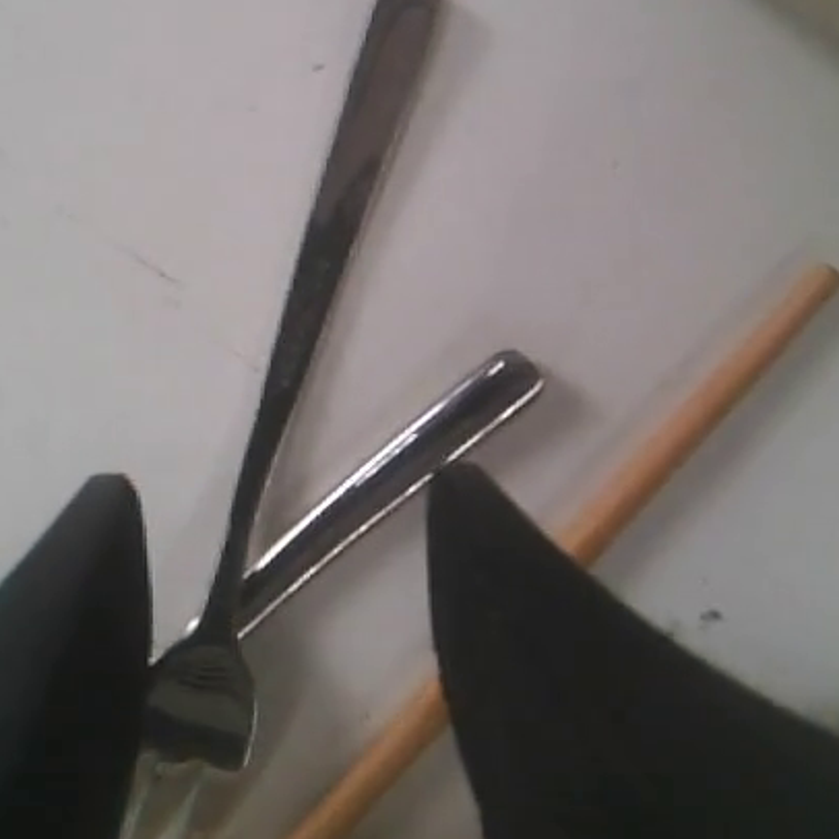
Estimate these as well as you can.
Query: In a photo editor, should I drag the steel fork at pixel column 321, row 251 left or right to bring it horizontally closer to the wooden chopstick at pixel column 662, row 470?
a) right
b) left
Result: a
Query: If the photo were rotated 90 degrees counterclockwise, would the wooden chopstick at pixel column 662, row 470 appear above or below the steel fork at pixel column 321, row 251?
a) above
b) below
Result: a
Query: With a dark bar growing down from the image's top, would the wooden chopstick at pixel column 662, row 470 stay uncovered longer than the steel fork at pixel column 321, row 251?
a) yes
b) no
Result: a
